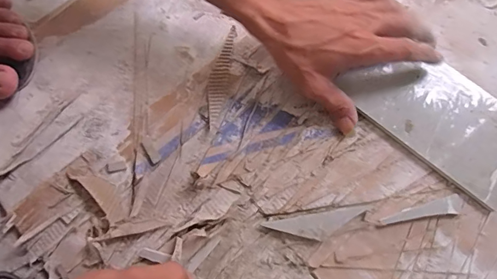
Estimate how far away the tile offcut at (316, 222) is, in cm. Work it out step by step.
Opposite edges: (262, 226), (372, 206)
True size ≈ 10.7 cm
Apparent size = sqrt((372 - 262)^2 + (226 - 206)^2) = 112 px
Focal length ≈ 420 px
Depth = focal length * true size / apparent size = 420 * 10.7 / 112 = 40.1 cm
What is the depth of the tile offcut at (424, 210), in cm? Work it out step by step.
Opposite edges: (378, 226), (461, 200)
True size ≈ 8.4 cm
Apparent size = sqrt((461 - 378)^2 + (226 - 200)^2) = 87 px
Depth = focal length * true size / apparent size = 420 * 8.4 / 87 = 40.6 cm
